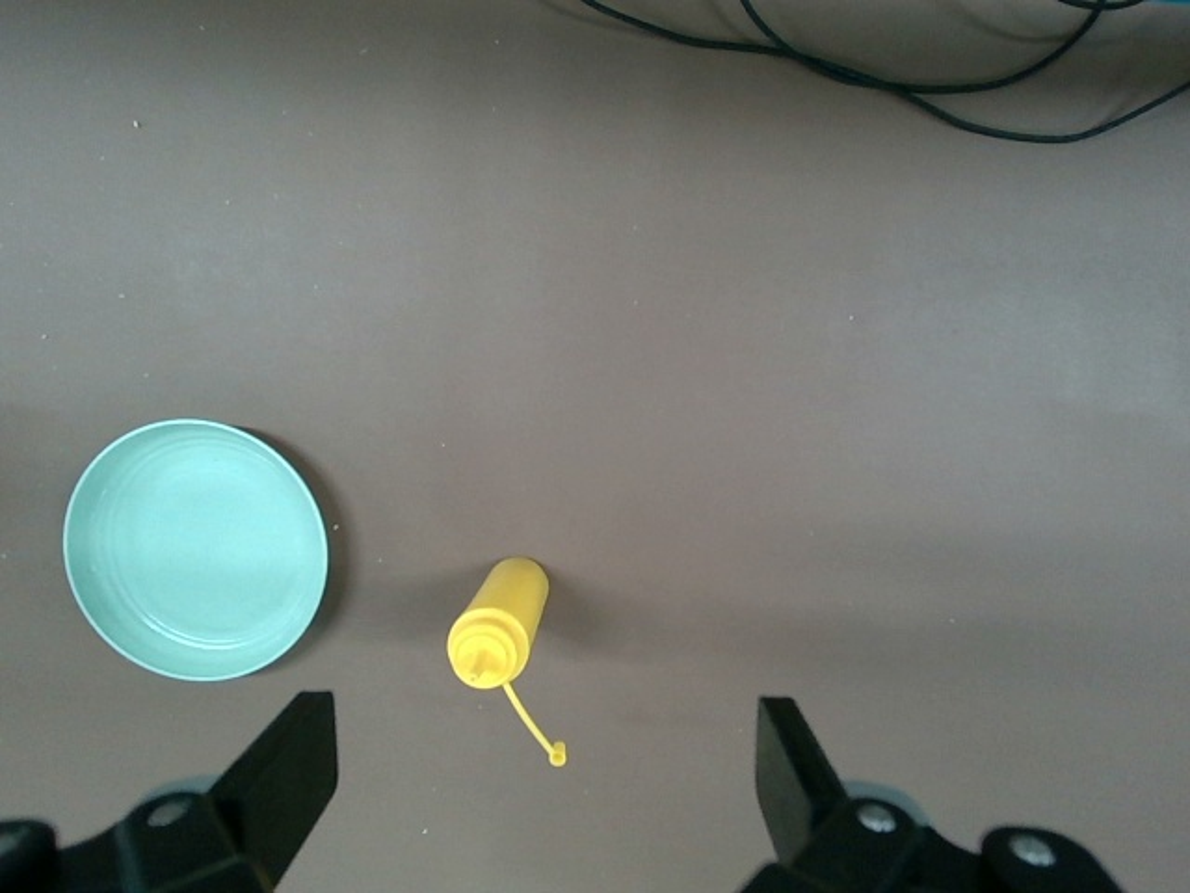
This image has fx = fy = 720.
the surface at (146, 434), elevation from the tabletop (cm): 2.3
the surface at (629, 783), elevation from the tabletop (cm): 0.0
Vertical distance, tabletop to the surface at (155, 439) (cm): 1.8
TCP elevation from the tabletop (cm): 38.4
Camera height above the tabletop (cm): 54.0
